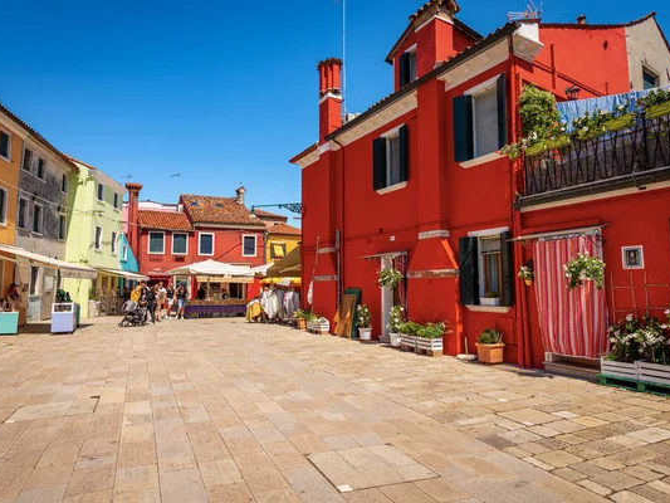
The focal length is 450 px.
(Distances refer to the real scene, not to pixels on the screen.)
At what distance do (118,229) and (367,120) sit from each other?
21142 mm

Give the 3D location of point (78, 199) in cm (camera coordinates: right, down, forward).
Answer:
(-1391, -283, 2411)

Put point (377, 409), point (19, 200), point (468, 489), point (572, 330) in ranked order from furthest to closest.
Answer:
point (19, 200) → point (572, 330) → point (377, 409) → point (468, 489)

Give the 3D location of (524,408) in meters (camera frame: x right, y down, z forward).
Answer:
(2.46, 2.04, 5.98)

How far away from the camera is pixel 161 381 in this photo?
7.48 m

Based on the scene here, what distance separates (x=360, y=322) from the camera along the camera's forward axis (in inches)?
540

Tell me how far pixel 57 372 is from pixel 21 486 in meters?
5.36

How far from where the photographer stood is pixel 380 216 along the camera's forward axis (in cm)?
1357

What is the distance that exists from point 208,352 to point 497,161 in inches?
310

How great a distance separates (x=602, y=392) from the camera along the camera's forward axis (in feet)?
22.3

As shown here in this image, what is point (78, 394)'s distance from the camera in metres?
6.57

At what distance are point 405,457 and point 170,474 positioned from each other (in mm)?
2096

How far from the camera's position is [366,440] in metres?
4.70

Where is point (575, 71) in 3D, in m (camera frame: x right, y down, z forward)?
(5.83, -4.39, 11.23)

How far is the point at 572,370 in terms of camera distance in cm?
814

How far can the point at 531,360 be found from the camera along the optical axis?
29.6 feet

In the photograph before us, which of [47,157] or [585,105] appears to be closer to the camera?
[585,105]

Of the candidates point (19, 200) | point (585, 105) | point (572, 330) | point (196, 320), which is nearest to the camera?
point (572, 330)

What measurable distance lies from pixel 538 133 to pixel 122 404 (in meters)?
8.52

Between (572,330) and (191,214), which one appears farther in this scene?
(191,214)

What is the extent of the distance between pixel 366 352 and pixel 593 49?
9.69 m

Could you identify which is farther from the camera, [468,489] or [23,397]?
[23,397]

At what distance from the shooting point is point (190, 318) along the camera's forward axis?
22494mm
